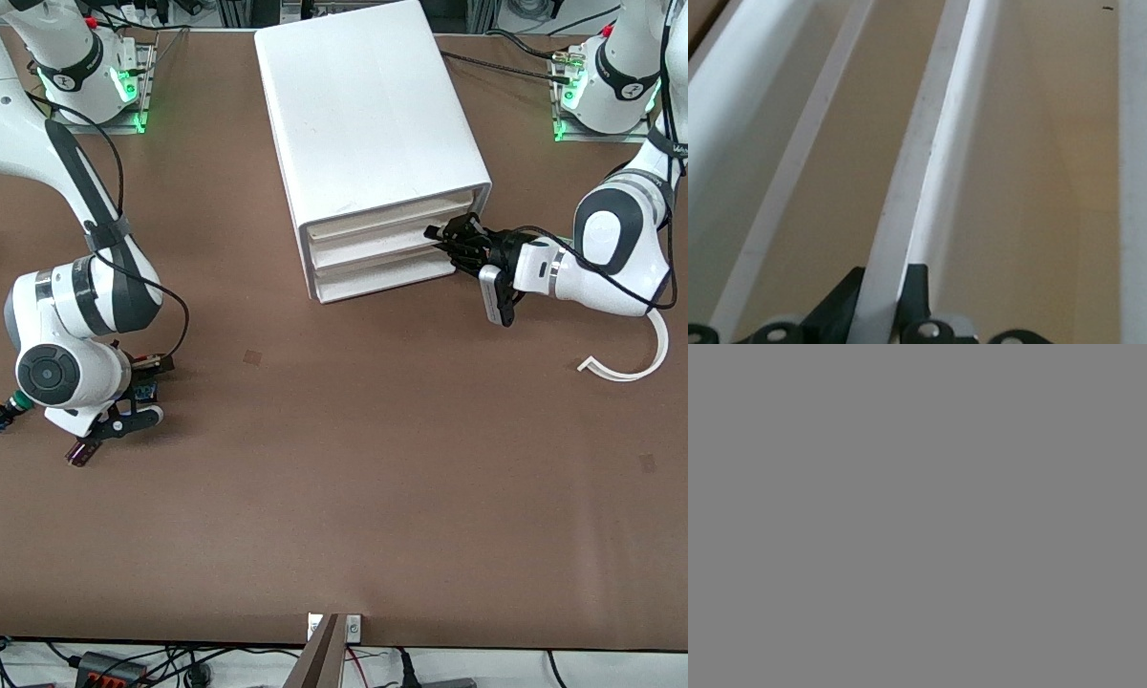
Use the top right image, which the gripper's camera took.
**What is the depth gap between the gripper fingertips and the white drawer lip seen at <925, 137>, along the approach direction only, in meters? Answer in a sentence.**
For the fingertips to be even with the white drawer lip seen at <925, 137>, the arm must advance 0.013 meters.

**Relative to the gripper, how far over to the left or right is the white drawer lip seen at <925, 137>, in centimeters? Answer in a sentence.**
Relative to the jaws, the side-to-side position of the white drawer lip seen at <925, 137> is 1.4 centimeters to the right.

